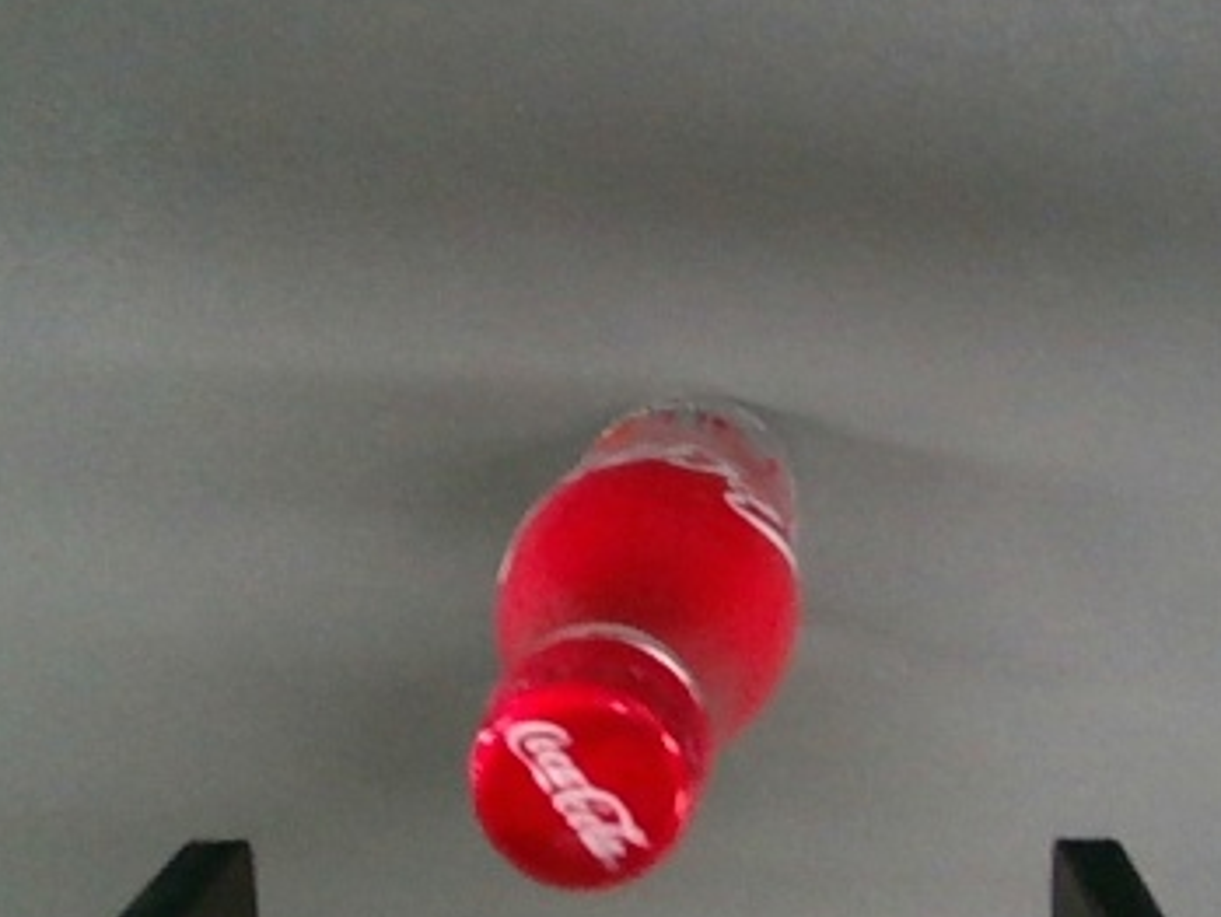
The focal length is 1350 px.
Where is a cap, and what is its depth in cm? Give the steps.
Location: (593, 754)
Endpoints: (538, 880), (642, 638)
Apparent size = √((642 − 538)² + (880 − 638)²) = 263 px
True size ≈ 3.1 cm
Depth = focal length × true size ÷ apparent size = 1350 × 3.1 ÷ 263 = 15.9 cm
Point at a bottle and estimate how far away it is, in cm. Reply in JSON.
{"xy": [648, 579], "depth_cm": 20.5}
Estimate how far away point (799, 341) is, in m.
0.33
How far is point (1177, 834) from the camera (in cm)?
33.9
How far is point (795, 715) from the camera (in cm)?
33.8
